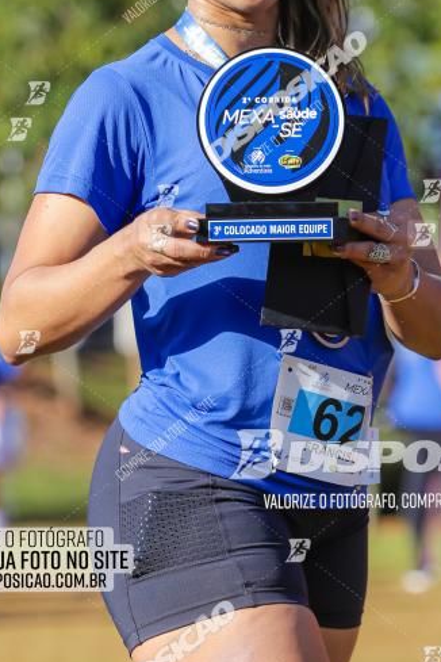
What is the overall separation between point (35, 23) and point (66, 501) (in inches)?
307

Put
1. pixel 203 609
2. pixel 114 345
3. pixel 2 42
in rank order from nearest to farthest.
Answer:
pixel 203 609 < pixel 2 42 < pixel 114 345

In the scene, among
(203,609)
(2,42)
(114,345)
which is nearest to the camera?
(203,609)

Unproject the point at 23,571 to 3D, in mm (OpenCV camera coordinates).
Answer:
(-525, 642, 4471)

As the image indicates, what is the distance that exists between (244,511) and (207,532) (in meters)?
0.06

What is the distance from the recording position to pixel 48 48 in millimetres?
9840

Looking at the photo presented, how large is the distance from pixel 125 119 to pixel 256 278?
1.01 ft

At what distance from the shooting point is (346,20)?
2779 mm

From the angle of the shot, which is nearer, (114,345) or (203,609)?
(203,609)

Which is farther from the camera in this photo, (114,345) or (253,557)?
(114,345)

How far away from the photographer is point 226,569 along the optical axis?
2.44 m

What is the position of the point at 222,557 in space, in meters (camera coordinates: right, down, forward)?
(0.00, 0.33, 2.45)

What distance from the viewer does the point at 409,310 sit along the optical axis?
8.42 feet

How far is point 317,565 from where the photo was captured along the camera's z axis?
2.59m

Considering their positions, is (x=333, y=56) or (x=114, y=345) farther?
(x=114, y=345)

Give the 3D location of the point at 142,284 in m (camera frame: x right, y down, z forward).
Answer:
(-0.12, -0.07, 2.56)

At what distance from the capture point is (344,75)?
267 cm

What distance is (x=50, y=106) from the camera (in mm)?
8706

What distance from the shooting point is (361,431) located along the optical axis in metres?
2.67

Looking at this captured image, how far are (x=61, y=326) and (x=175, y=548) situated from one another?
371 mm

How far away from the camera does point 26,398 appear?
55.3ft

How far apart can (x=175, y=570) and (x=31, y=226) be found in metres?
0.56

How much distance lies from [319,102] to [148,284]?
381 mm
